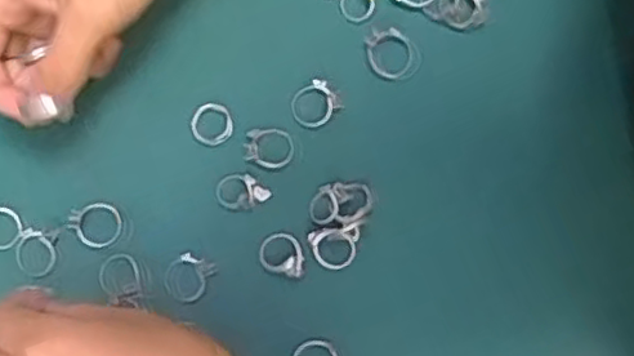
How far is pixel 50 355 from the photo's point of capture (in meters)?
0.279

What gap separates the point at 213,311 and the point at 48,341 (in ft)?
0.312

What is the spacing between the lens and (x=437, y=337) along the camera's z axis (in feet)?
1.190

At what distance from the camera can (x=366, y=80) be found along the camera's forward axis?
1.269ft

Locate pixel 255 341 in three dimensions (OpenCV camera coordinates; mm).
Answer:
(-28, 75, 361)

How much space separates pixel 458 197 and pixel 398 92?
0.194 feet

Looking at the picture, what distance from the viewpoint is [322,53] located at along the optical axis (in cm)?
39.0

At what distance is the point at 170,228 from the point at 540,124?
0.180 m

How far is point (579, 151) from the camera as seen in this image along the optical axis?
364mm

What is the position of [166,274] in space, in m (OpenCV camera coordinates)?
(-0.070, 0.045, 0.368)

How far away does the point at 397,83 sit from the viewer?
15.18 inches

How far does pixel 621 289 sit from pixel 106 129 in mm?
256

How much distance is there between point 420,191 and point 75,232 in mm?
164

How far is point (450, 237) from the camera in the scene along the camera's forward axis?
0.366m

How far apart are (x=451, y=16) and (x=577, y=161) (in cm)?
9.3

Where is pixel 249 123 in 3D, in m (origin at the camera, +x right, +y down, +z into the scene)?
(-0.033, -0.026, 0.384)

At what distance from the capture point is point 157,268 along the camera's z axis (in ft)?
1.210

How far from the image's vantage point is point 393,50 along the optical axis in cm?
38.8
